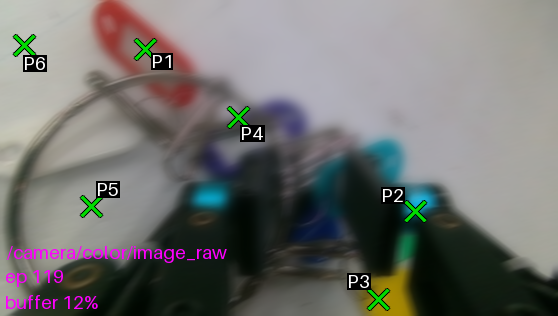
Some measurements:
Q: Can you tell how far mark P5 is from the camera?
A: 99 mm
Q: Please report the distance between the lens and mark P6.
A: 108 mm
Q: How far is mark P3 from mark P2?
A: 55 mm
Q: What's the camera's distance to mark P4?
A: 118 mm
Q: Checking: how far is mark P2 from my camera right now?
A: 74 mm
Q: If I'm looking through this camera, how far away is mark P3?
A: 110 mm
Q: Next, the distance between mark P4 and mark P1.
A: 43 mm
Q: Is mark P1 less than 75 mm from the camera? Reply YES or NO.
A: NO
